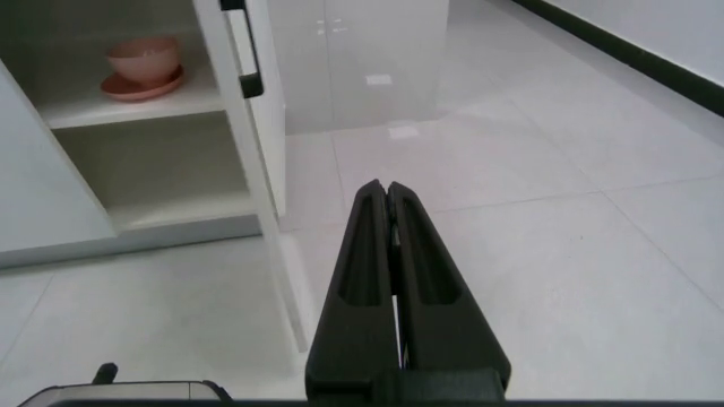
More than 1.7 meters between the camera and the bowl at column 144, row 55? Nope.
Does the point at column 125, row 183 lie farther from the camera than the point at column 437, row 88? Nope.
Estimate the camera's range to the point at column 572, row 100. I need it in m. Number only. 1.38
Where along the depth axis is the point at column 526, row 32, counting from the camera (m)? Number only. 1.81
